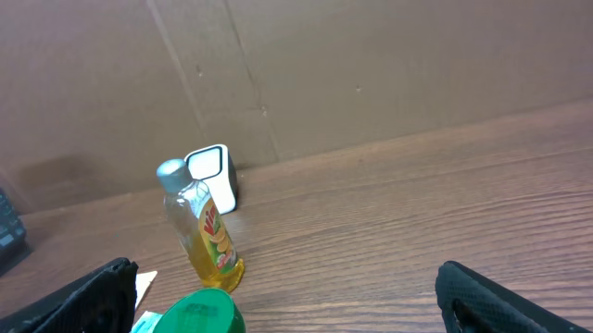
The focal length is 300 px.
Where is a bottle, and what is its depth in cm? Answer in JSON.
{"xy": [195, 217], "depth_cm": 31.5}
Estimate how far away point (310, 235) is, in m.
0.406
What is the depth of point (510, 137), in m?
0.488
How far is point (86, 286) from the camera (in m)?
0.073
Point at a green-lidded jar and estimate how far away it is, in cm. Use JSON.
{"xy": [205, 314], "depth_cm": 22.6}
